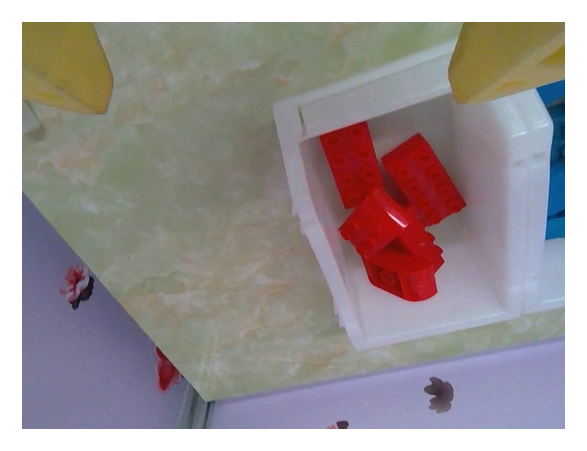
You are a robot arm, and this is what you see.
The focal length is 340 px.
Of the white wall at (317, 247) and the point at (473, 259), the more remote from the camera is the point at (473, 259).
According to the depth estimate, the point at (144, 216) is 28.2 cm from the camera.
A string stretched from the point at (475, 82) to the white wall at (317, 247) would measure 13.2 cm.
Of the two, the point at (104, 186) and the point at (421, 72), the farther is the point at (104, 186).
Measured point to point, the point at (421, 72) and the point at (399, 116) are 5.0 cm apart.
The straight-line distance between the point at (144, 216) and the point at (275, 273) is 12.5 cm.
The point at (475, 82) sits 8.4 cm from the camera.
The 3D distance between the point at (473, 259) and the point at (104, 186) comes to 29.7 cm.
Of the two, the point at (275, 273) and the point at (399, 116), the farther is the point at (275, 273).
